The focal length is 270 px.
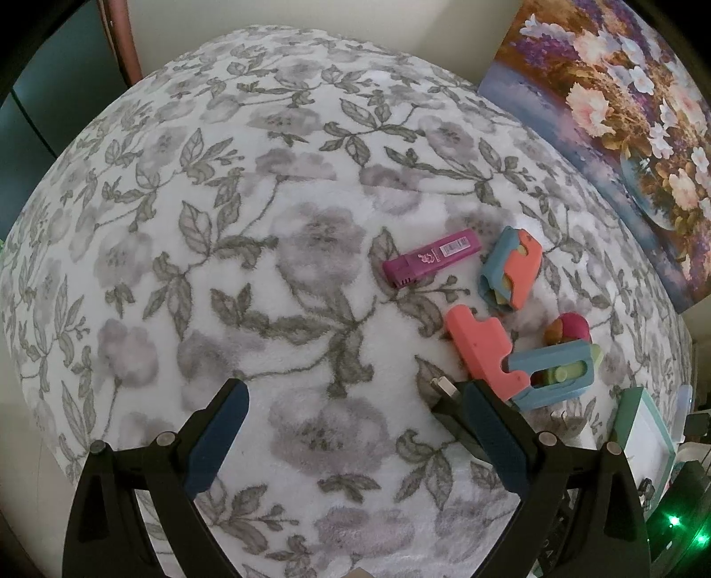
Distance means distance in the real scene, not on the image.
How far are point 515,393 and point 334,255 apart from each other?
0.487 ft

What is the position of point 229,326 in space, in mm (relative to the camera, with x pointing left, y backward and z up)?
(79, -159, -13)

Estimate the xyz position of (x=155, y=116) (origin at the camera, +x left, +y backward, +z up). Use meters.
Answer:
(0.245, -0.206, 0.232)

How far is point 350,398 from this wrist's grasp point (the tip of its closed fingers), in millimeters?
35

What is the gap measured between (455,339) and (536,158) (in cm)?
27.8

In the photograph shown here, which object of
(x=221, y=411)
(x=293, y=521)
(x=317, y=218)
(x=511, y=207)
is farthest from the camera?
(x=511, y=207)

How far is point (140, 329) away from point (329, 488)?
167 mm

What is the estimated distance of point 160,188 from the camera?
180 mm

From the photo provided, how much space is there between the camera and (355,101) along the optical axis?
233 millimetres

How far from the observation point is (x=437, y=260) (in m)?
0.179

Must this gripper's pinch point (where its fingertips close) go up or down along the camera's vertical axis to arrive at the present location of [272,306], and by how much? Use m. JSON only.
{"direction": "up", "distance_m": 0.034}

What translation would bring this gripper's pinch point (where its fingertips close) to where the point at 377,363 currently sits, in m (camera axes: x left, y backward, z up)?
(-0.014, -0.035, -0.001)

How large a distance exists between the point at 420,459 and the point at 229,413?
0.405ft

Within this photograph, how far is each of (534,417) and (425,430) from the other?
0.316ft

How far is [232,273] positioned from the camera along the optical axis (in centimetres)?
16.9

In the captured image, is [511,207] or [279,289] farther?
[511,207]

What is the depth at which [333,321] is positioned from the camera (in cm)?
16.9

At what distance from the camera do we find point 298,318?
0.547 feet

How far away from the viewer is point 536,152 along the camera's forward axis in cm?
25.5

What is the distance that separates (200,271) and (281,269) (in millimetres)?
59

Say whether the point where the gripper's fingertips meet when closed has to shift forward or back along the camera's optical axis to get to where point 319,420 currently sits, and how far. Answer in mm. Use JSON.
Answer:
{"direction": "forward", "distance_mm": 21}

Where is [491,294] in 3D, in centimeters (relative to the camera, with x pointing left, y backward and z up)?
(-10.3, -18.7, 0.8)

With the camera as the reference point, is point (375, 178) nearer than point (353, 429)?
No

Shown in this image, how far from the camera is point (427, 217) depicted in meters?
0.193

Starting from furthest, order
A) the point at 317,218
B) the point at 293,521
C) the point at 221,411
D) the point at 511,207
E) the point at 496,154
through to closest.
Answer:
the point at 496,154 → the point at 511,207 → the point at 317,218 → the point at 293,521 → the point at 221,411

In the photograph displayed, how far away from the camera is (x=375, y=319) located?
6.80 inches

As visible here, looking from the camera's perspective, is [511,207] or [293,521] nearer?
[293,521]
